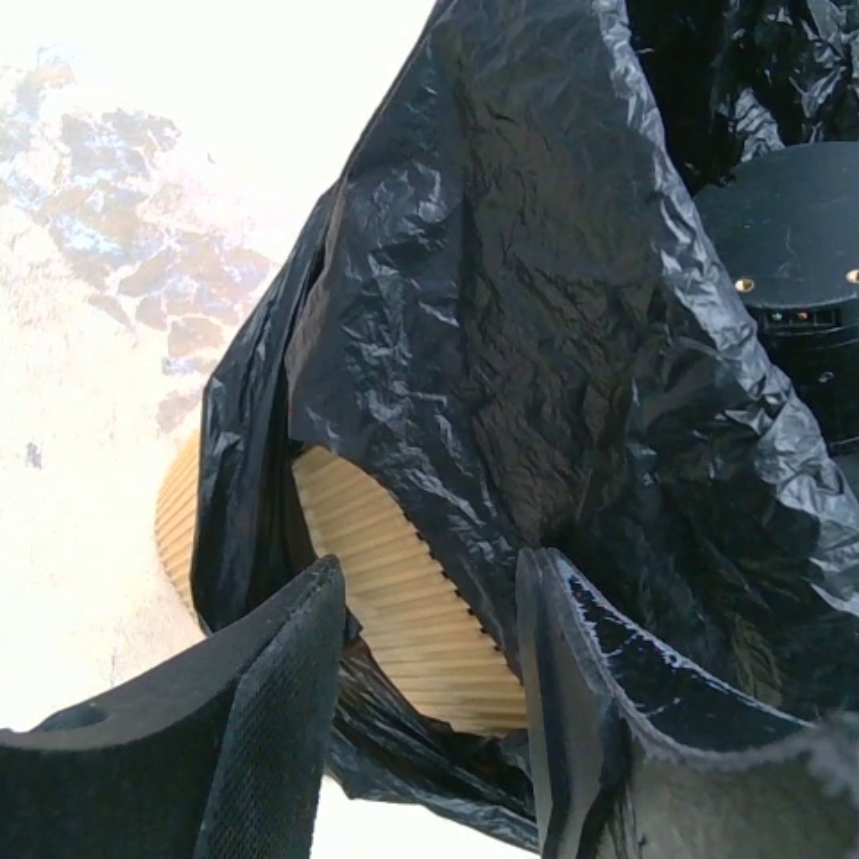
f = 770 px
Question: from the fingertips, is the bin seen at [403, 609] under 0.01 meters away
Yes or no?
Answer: no

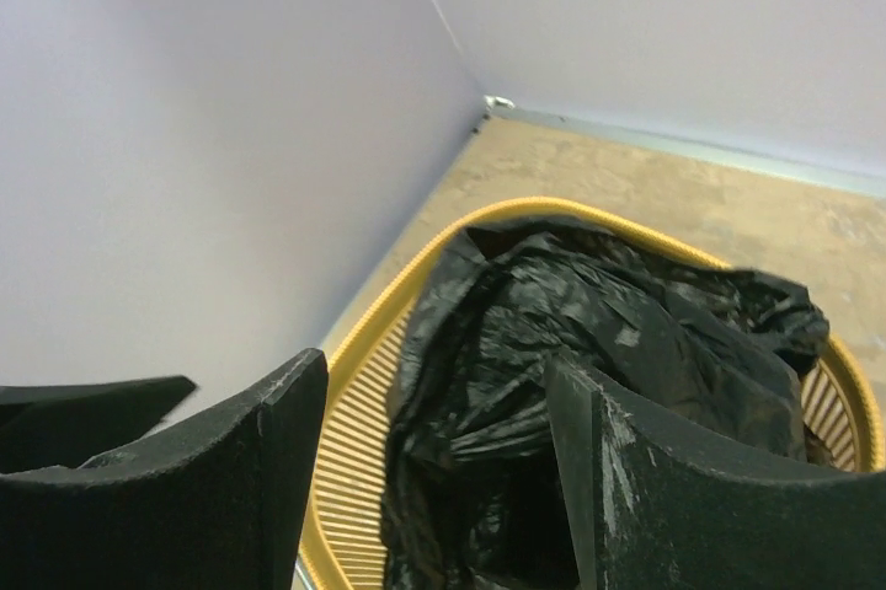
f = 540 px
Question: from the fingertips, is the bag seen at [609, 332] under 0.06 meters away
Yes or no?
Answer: no

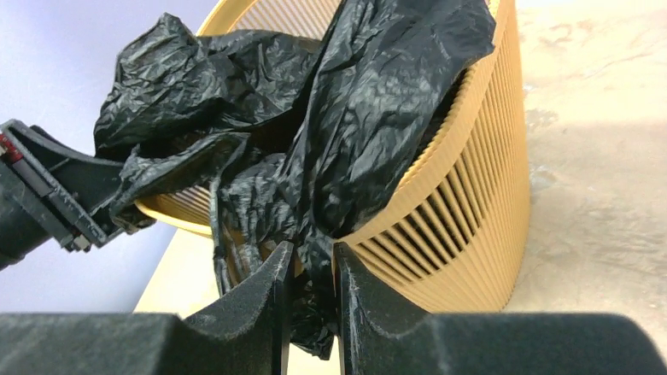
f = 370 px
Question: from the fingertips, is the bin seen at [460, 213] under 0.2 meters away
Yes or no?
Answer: yes

